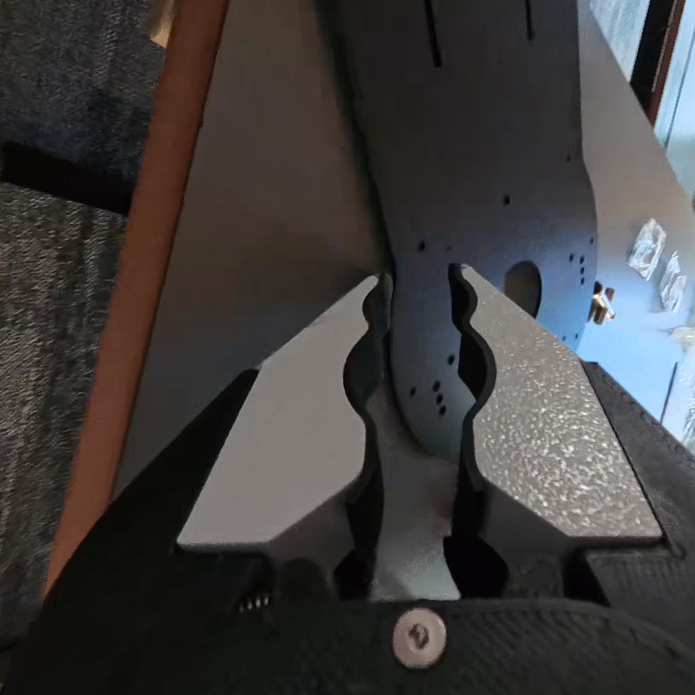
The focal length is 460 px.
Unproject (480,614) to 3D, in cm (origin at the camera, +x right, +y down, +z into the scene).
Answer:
(1.6, 3.0, 5.2)

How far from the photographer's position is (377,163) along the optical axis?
134 millimetres

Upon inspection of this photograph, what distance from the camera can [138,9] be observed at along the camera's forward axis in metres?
0.985

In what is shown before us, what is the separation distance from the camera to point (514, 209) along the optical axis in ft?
0.607

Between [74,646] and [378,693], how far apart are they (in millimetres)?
37

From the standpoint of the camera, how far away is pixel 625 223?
287mm

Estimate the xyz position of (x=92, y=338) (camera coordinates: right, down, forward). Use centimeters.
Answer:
(-53.3, -2.9, 111.5)

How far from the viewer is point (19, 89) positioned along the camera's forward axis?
92.2 cm

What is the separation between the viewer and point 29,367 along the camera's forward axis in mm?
1062

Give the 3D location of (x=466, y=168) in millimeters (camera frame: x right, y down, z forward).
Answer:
(45, -66, 158)

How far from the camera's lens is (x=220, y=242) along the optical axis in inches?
4.63

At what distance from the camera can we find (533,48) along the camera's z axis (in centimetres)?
16.8

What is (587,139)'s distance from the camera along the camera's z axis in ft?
0.736

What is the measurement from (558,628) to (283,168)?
0.114 m

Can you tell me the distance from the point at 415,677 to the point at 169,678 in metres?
0.025
